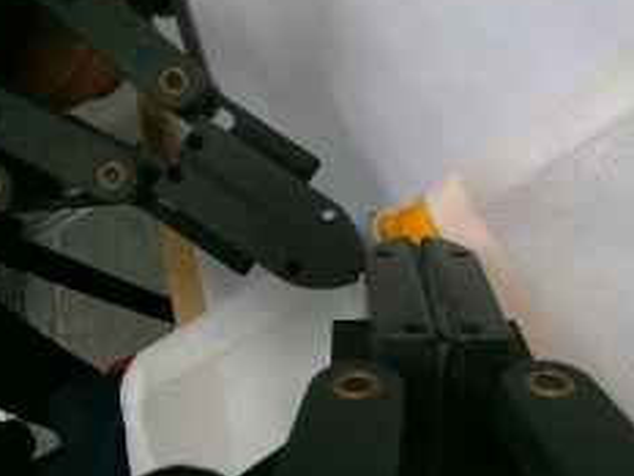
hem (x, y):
(550, 143)
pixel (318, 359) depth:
11 cm.
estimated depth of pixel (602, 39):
12 cm.
